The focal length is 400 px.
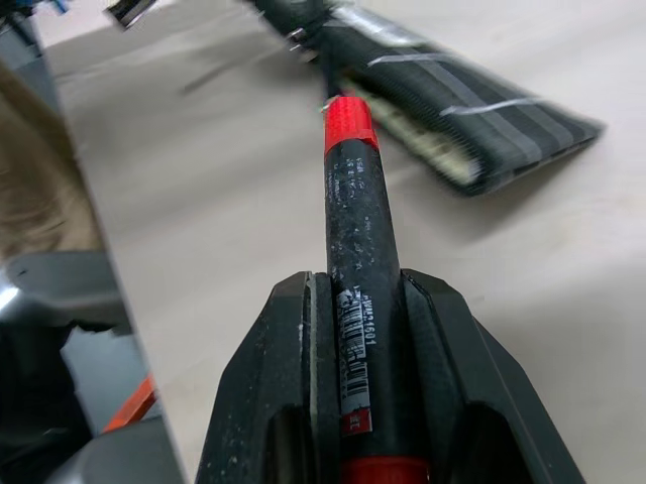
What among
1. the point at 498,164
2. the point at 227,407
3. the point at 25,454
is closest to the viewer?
the point at 227,407

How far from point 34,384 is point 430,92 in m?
0.374

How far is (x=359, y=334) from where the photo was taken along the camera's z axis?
73 millimetres

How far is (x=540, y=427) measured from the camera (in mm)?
56

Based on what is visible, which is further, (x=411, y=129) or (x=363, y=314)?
(x=411, y=129)

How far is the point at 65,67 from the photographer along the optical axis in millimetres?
361

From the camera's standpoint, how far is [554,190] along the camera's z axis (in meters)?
0.187

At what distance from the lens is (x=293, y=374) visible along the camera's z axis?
6.0cm

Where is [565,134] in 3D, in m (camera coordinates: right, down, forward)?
(0.114, -0.050, 0.185)

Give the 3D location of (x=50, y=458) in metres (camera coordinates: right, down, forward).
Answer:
(-0.221, 0.178, 0.321)

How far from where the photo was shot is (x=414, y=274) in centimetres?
8.9

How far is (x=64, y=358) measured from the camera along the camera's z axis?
0.382 m

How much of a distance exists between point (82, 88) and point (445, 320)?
37.9 centimetres

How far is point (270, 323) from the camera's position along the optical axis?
0.069 metres

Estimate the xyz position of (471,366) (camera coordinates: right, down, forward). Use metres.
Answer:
(0.023, 0.019, 0.061)

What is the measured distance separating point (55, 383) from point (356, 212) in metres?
0.372

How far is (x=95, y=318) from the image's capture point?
1.447 ft

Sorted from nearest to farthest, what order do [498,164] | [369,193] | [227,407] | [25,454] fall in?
[227,407] < [369,193] < [498,164] < [25,454]

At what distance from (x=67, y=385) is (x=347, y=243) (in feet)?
1.249

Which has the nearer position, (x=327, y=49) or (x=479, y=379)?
(x=479, y=379)

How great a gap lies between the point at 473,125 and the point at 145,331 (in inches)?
6.99

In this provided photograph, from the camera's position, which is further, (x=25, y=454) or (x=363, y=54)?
(x=25, y=454)
